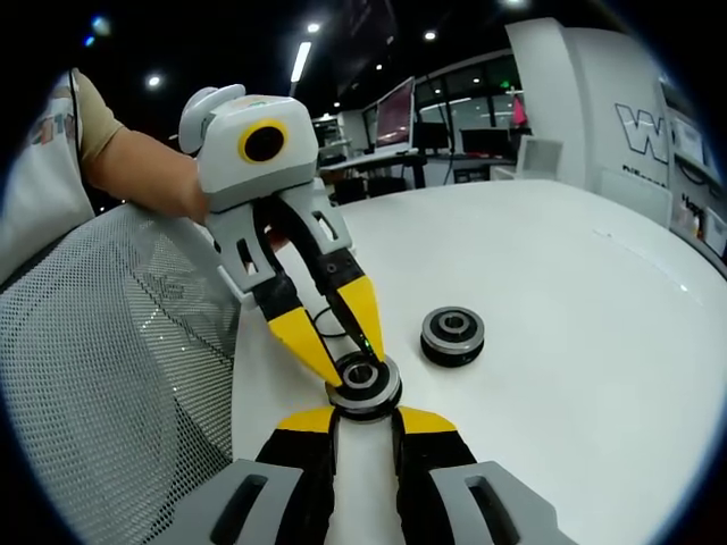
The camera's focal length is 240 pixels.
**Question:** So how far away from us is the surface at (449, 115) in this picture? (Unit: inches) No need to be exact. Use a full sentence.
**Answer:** From the lens, the surface at (449, 115) is about 114 inches away.

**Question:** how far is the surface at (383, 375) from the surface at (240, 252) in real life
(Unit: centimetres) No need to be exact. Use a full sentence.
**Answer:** In the real scene, the surface at (240, 252) and the surface at (383, 375) are separated by 11 centimetres, point to point.

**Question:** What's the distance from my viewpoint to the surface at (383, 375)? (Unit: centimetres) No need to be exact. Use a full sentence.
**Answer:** From the viewpoint of this photo, the surface at (383, 375) is 12 centimetres away.

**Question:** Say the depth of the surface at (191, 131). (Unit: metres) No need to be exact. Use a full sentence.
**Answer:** From where the picture was taken, the surface at (191, 131) is about 0.09 metres away.

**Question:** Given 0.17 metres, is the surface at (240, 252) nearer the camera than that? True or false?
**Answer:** true

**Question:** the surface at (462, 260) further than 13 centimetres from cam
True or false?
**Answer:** true

